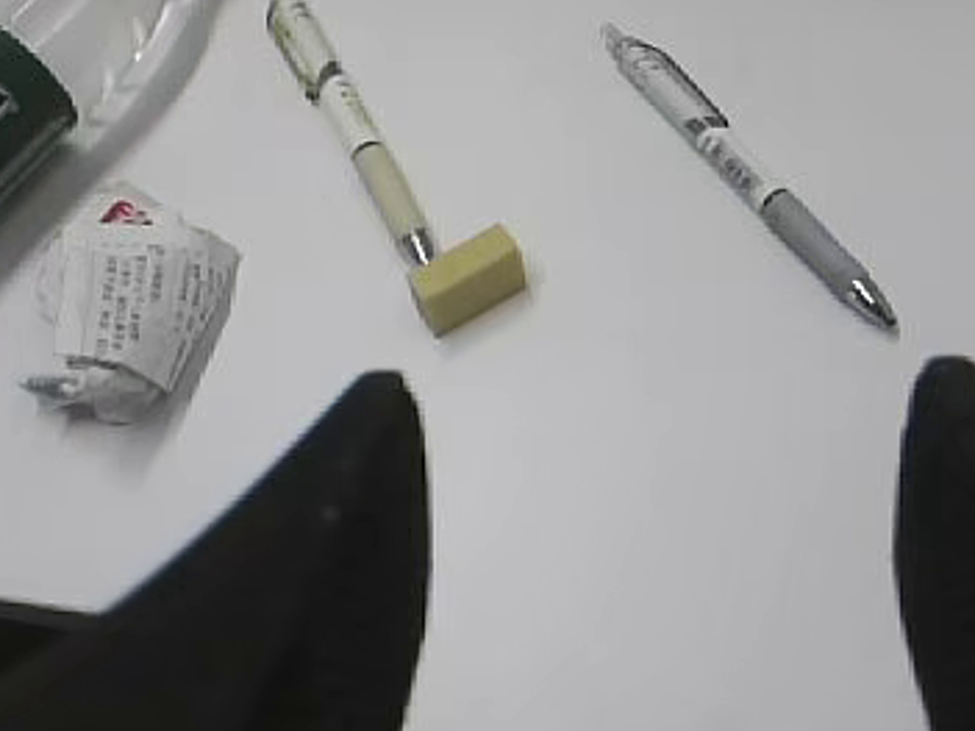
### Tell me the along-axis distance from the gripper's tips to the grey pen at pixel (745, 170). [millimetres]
282

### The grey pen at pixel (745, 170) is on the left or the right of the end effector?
right

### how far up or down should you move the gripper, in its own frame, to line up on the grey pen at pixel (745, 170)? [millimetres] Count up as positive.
-95

